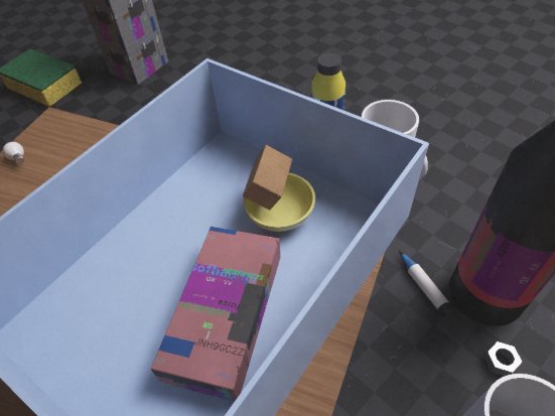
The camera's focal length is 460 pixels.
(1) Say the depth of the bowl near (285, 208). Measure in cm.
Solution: 57.0 cm
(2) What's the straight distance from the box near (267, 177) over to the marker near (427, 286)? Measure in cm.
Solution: 20.8 cm
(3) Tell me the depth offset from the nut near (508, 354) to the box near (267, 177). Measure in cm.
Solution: 7.1 cm
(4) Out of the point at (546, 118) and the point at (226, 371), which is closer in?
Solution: the point at (226, 371)
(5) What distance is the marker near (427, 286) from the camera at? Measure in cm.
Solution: 48.5 cm
